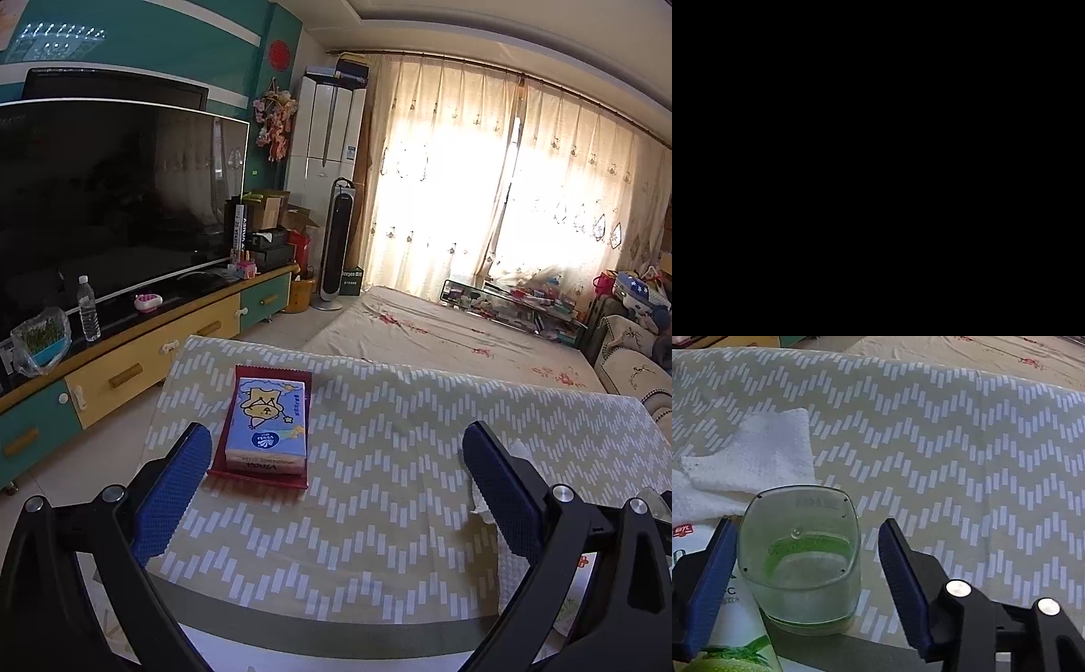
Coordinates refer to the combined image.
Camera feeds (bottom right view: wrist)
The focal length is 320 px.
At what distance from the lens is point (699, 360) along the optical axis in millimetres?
284

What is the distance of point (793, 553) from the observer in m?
0.135

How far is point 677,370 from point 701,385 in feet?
0.174

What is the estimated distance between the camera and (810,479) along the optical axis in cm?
21.6

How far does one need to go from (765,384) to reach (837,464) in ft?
0.379

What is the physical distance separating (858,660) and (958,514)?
0.111 m

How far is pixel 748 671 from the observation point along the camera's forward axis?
10.0 cm

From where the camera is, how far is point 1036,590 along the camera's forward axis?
18.2cm

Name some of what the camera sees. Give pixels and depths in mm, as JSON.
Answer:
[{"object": "beige-and-white zigzag cloth", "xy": [966, 439], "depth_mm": 251}]

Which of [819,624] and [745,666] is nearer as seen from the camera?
[745,666]

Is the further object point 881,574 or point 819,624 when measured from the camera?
point 881,574

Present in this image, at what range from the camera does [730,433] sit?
24.8 cm

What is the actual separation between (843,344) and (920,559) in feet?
6.327

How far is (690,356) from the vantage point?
0.287m

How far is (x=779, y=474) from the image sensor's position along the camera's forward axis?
0.670 feet

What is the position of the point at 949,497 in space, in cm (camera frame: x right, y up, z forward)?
(5.0, 0.3, 22.2)

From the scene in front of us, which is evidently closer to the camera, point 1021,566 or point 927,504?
point 1021,566

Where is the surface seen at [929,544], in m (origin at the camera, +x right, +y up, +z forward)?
(0.033, -0.026, 0.201)
